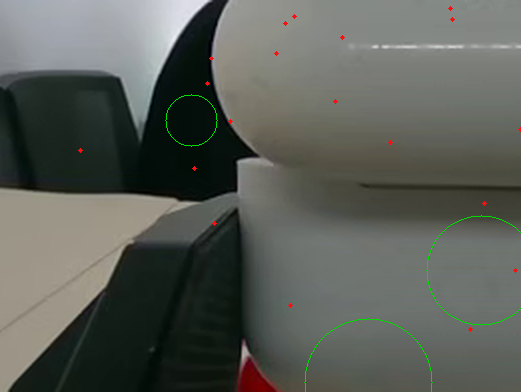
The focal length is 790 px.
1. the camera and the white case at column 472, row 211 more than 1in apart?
yes
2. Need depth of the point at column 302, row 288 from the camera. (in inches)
3.5in
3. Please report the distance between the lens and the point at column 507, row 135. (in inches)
2.9in
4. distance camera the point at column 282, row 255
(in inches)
3.5in
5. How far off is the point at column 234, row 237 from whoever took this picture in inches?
3.6in
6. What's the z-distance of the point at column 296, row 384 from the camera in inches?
3.6in
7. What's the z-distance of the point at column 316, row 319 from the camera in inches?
3.4in
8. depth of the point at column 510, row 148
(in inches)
2.9in
